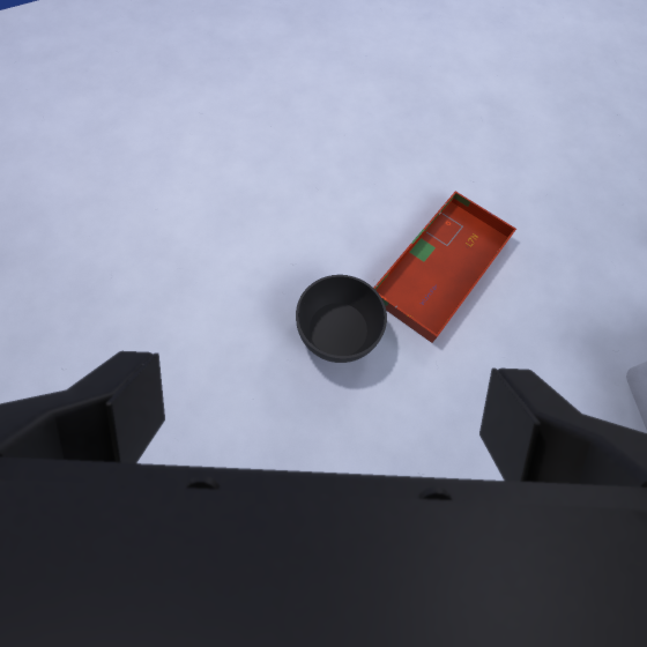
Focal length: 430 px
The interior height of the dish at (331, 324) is 3 cm.
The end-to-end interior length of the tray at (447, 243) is 15 cm.
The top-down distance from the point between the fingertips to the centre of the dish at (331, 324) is 13 cm.
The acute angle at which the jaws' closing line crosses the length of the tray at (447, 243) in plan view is 54 deg.
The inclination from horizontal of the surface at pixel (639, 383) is 90 deg.
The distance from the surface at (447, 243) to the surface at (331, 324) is 15 cm.
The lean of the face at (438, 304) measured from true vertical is 90 deg.
